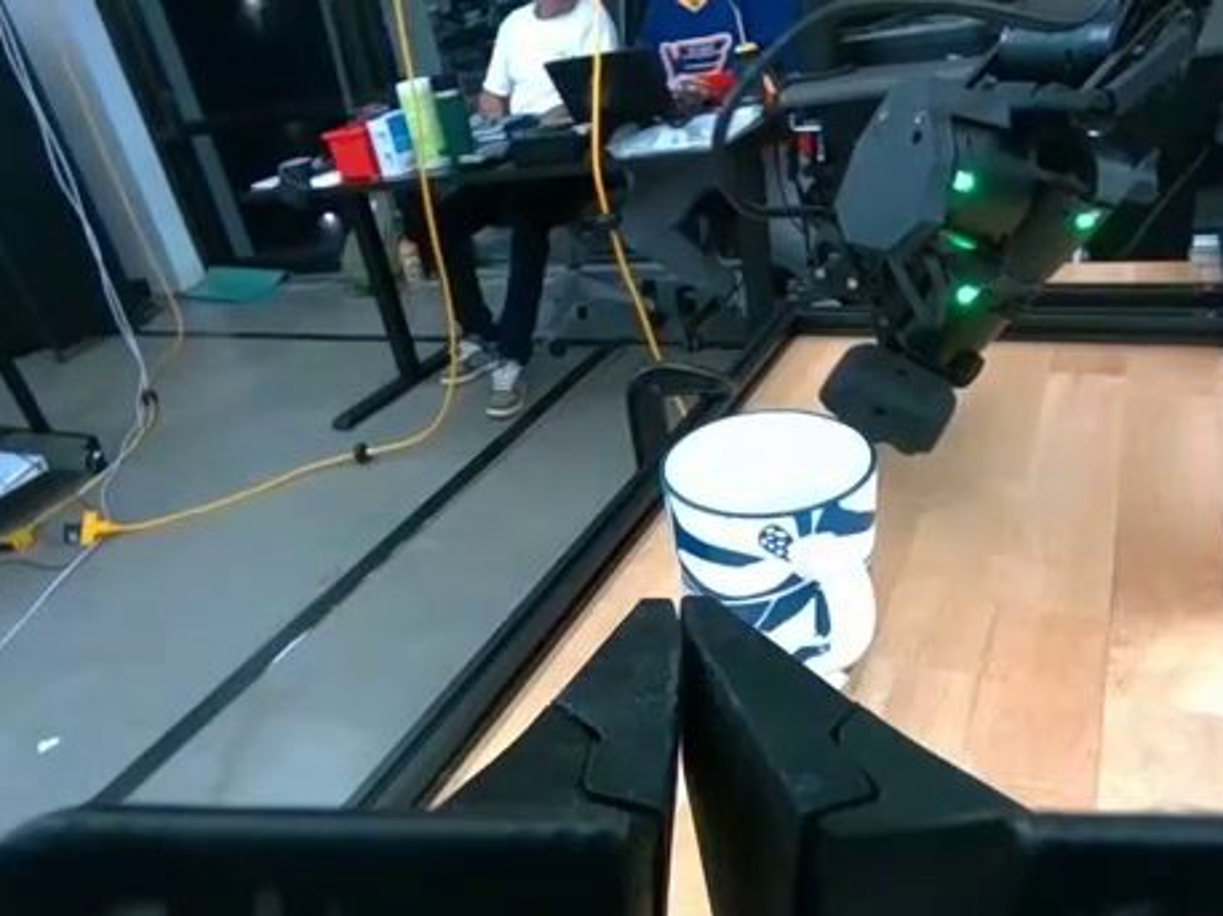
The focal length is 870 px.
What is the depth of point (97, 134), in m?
4.169
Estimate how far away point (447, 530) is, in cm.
227.9
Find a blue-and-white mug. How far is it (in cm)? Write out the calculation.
Pixel: (773, 468)
Endpoints: (676, 548), (874, 548)
Size in pixels = 874 - 676 = 198 px
True size ≈ 7.6 cm
Distance from the camera = focal length · true size / size in pixels = 870 · 7.6 / 198 = 33.4 cm
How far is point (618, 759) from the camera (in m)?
0.065
